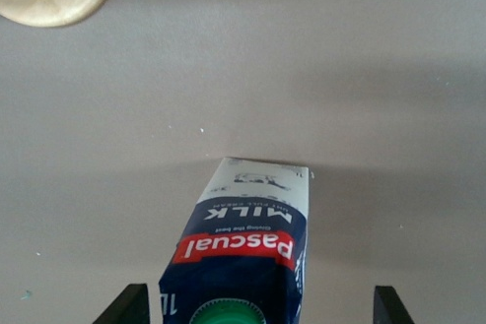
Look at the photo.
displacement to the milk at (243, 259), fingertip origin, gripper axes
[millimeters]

8 mm to the left, 20 mm up and 4 mm forward to get there.

